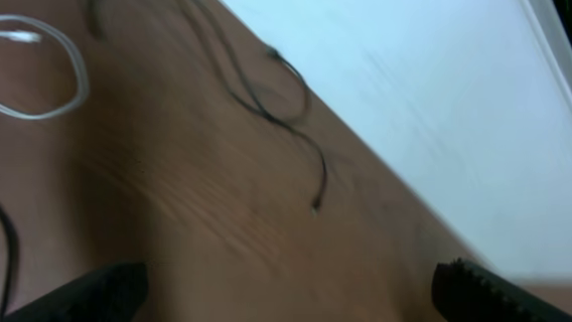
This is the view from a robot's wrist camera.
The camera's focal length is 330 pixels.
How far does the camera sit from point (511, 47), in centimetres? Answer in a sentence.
The depth at point (511, 47) is 46.5 cm.
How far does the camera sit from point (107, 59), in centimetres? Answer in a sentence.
The depth at point (107, 59) is 40.6 cm.
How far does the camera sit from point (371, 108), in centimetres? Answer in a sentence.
The depth at point (371, 108) is 64.1 cm.
